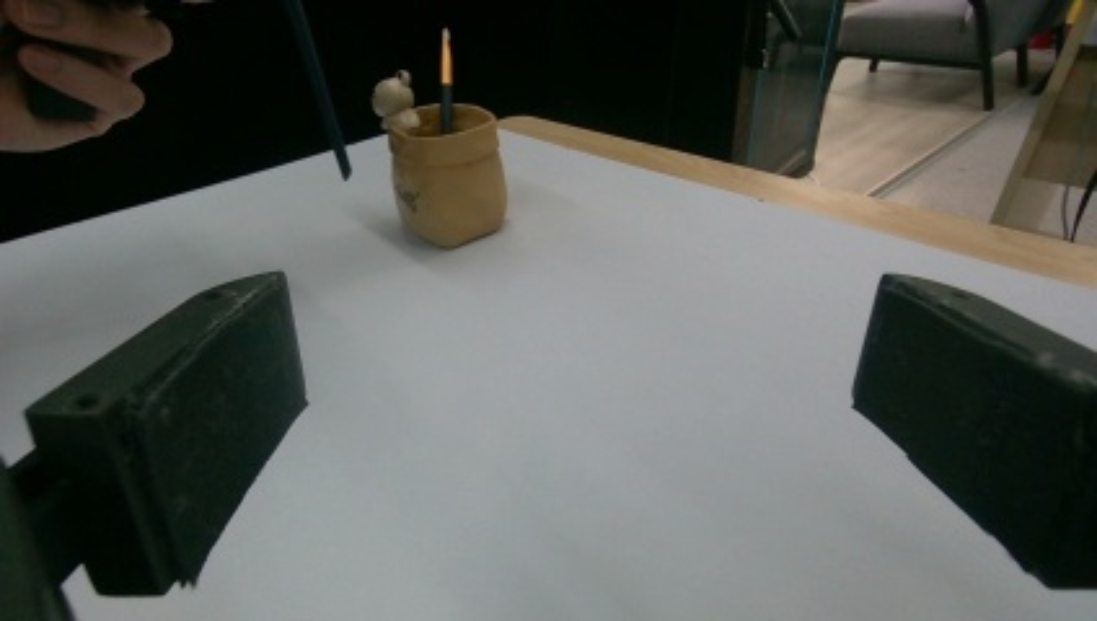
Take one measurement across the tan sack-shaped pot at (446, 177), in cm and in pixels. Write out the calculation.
Physical size ≈ 7.2 cm
Opposite edges: (395, 183), (502, 166)
Size in the image = √((502 − 395)² + (183 − 166)²) = 108 px
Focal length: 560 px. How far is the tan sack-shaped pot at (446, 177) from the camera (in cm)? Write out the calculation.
Distance from the camera = focal length × physical size / size in the image = 560 × 7.2 / 108 = 37.3 cm
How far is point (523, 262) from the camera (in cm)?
35.8
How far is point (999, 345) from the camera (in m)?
0.066
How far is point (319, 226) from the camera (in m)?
0.427
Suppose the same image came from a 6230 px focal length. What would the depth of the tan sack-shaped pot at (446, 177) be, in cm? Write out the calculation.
Distance from the camera = focal length × physical size / size in the image = 6230 × 7.2 / 108 = 415.3 cm
